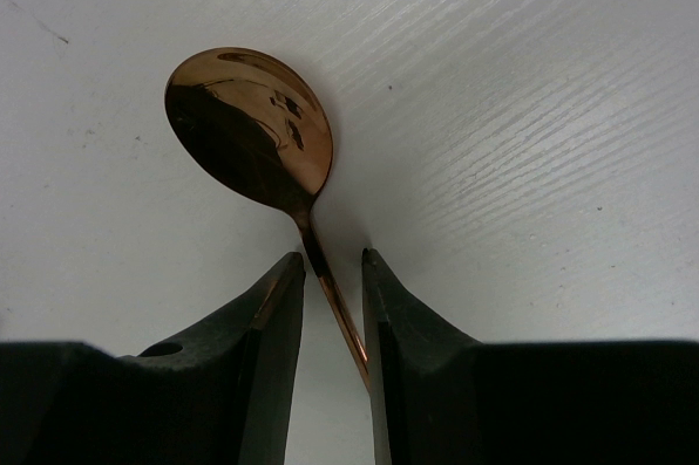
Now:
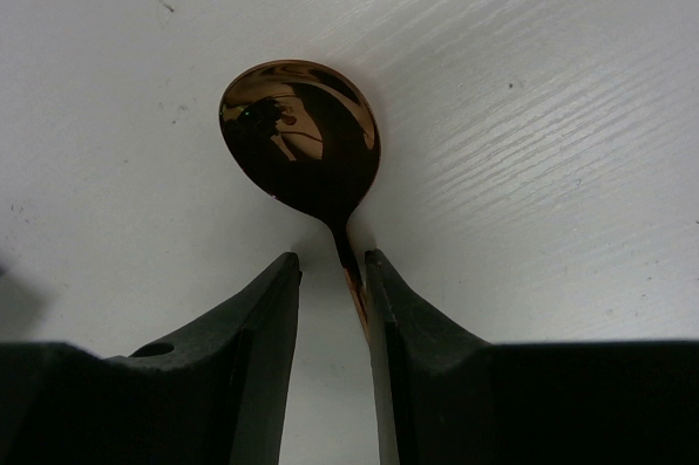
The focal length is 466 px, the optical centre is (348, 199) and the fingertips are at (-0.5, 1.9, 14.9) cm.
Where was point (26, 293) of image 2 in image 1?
out of view
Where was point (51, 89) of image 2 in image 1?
out of view
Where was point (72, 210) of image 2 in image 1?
[3, 236]
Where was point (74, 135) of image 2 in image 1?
out of view
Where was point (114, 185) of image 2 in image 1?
[39, 210]
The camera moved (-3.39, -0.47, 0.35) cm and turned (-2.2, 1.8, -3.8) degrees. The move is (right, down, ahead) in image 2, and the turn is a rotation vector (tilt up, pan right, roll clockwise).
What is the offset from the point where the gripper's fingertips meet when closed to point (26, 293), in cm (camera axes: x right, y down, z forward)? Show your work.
Match in image 1: out of view, so can't triangulate
Estimated depth: about 17.0 cm
Right of the camera: about -11.9 cm
Down from the camera: about 3.5 cm
Offset = (right, down, depth) - fingertips = (-11.9, 3.5, 17.0) - (-0.5, 1.9, 14.9) = (-11.4, 1.6, 2.1) cm
Between the fingers? no
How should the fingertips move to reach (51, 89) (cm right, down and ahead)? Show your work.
Match in image 1: out of view, so can't triangulate
Estimated depth: about 13.4 cm
Right of the camera: about -8.7 cm
Down from the camera: about -3.2 cm
Offset = (right, down, depth) - fingertips = (-8.7, -3.2, 13.4) - (-0.5, 1.9, 14.9) = (-8.2, -5.1, -1.5) cm
Between the fingers? no
